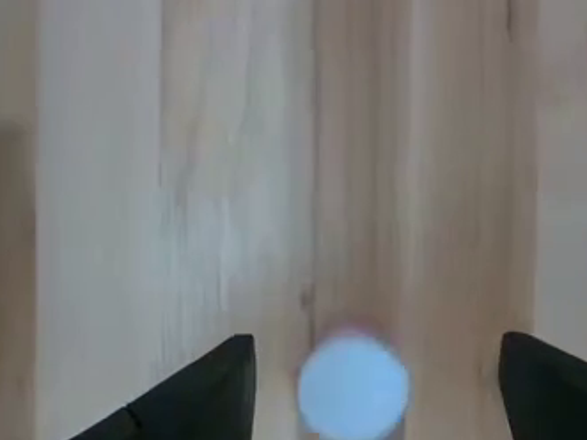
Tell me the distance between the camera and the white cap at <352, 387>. about 0.138 m
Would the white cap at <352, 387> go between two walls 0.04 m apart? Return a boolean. true
